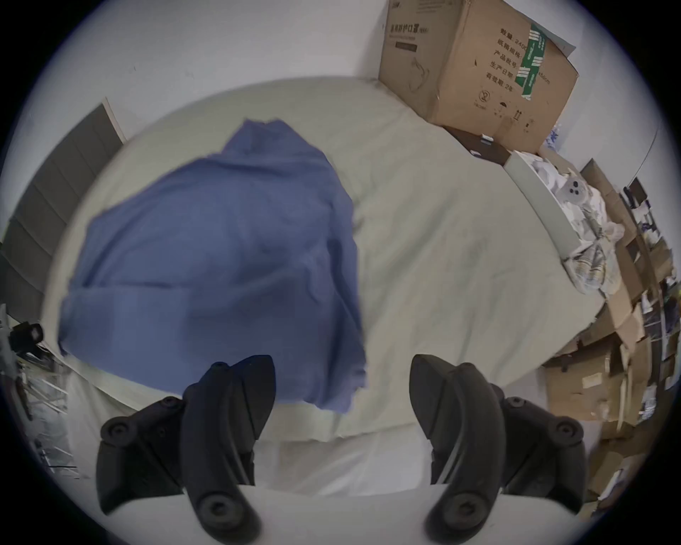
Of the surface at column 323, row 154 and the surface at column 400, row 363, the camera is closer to the surface at column 400, row 363.
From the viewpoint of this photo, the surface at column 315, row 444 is 6 inches away.
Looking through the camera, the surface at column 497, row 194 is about 12 inches away.
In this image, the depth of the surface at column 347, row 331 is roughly 7 inches.
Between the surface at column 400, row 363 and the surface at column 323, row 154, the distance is 13 inches.
